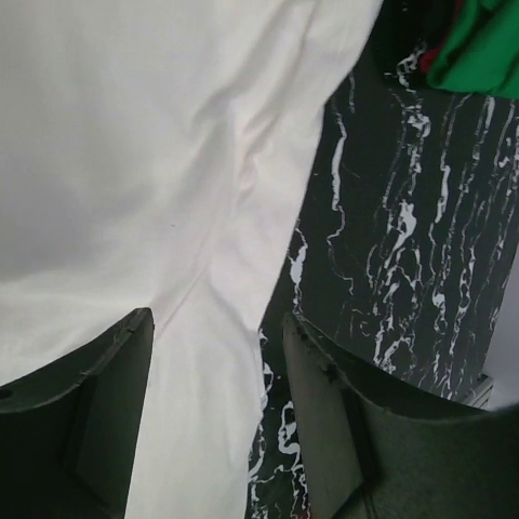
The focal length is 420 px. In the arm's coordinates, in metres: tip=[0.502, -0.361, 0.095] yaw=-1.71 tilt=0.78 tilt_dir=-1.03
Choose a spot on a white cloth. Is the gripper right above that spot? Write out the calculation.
White cloth: at (90, 161)
Where the gripper would land: (137, 261)
Gap right in the picture ≈ -0.017 m
Gap up in the picture ≈ 0.047 m
Picture right, in the arm's axes = (cos(yaw), sin(yaw)) = (cos(-1.71), sin(-1.71)) = (-0.139, -0.990)
Picture up, in the arm's axes = (-sin(yaw), cos(yaw)) = (0.990, -0.139)
Move = gap right * picture right + gap up * picture up = -0.017 * (-0.139, -0.990) + 0.047 * (0.990, -0.139) = (0.049, 0.010) m
New position = tip + move = (0.502, -0.361) + (0.049, 0.010) = (0.551, -0.351) m
Distance to move = sqrt(0.049^2 + 0.010^2) = 0.050 m
Lined up (within 0.02 m)? 0.050 >= 0.02, so no
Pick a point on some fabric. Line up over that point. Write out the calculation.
Fabric: at (504, 49)
Where the gripper would land: (137, 261)
Gap right in the picture ≈ 0.248 m
Gap up in the picture ≈ 0.100 m
Picture right, in the arm's axes = (cos(yaw), sin(yaw)) = (cos(-1.71), sin(-1.71)) = (-0.139, -0.990)
Picture up, in the arm's axes = (-sin(yaw), cos(yaw)) = (0.990, -0.139)
Move = gap right * picture right + gap up * picture up = 0.248 * (-0.139, -0.990) + 0.100 * (0.990, -0.139) = (0.065, -0.259) m
New position = tip + move = (0.502, -0.361) + (0.065, -0.259) = (0.567, -0.620) m
Distance to move = sqrt(0.065^2 + (-0.259)^2) = 0.267 m
Already lined up (within 0.02 m)? 0.267 >= 0.02, so no
